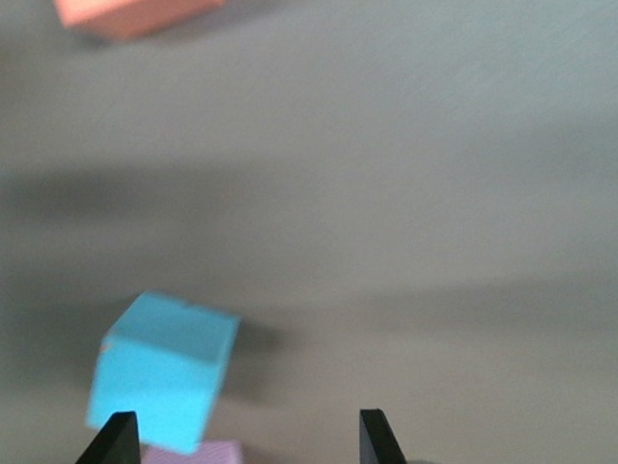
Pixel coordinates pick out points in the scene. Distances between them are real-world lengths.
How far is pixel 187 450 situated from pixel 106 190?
6.09 inches

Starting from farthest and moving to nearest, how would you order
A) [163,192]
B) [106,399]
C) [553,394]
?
[553,394], [163,192], [106,399]

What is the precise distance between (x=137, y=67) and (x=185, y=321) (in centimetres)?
14.5

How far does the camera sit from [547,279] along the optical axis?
11.00 inches

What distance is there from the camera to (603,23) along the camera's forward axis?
24.5cm

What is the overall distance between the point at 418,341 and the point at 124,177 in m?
0.20

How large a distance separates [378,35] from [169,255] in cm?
17.0

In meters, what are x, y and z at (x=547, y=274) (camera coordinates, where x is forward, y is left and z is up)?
(0.279, -0.135, -0.024)

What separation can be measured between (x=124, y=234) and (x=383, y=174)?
0.16 m

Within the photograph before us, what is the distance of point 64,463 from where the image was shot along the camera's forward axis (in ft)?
1.09

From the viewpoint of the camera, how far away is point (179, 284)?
29.2 cm

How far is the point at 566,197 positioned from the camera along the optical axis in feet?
0.88

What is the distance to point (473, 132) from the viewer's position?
261 millimetres

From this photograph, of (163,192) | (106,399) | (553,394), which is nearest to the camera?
(106,399)

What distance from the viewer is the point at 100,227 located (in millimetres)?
285

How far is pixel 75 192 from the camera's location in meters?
0.28

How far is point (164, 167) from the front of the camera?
0.898 feet

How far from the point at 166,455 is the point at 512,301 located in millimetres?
240

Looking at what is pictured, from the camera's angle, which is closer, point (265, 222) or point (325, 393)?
point (265, 222)

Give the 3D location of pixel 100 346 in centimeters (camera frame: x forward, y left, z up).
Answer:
(30.6, 13.8, -7.5)

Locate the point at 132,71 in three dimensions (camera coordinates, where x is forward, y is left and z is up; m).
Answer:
(0.261, 0.097, 0.088)

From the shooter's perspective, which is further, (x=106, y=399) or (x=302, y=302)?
(x=302, y=302)
